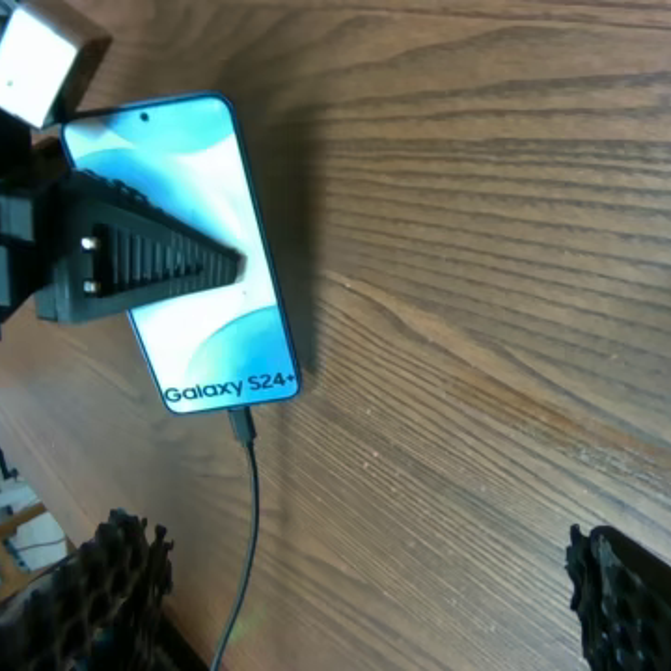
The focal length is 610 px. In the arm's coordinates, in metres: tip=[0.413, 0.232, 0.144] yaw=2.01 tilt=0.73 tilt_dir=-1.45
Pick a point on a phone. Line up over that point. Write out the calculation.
Phone: pixel (164, 146)
Where the gripper would land: (668, 361)
Offset right in the picture ≈ -0.191 m
Offset up in the picture ≈ 0.075 m
Picture right, in the arm's axes = (cos(yaw), sin(yaw)) = (cos(2.01), sin(2.01)) = (-0.425, 0.905)
Picture up, in the arm's axes = (-sin(yaw), cos(yaw)) = (-0.905, -0.425)
Move = offset right · picture right + offset up · picture up = -0.191 · (-0.425, 0.905) + 0.075 · (-0.905, -0.425) = (0.013, -0.205) m
New position = tip + move = (0.413, 0.232) + (0.013, -0.205) = (0.426, 0.027) m
Length of the move = √(0.013² + (-0.205)²) = 0.205 m
Lined up already (within 0.02 m)? 0.205 ≥ 0.02, so no
